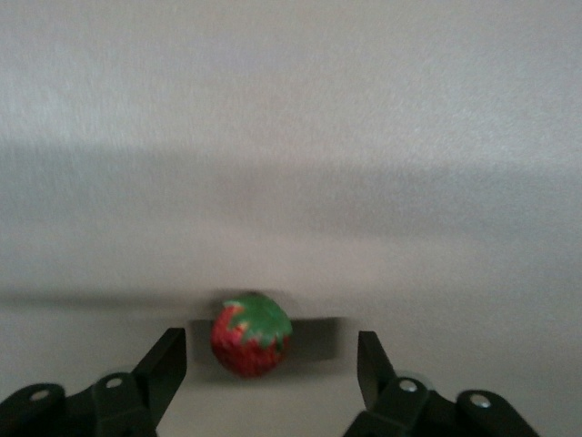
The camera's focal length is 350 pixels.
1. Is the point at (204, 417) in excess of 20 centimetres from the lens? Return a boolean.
False
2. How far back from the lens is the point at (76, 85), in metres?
0.136 metres.
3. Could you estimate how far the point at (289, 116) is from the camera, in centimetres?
It's about 14.3 centimetres away.
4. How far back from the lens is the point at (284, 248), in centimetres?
The camera is 15.3 centimetres from the point at (284, 248).
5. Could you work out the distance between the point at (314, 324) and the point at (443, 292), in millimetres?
Roughly 61 millimetres in a straight line.
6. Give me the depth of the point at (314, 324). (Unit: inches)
Somewhere near 6.3 inches.
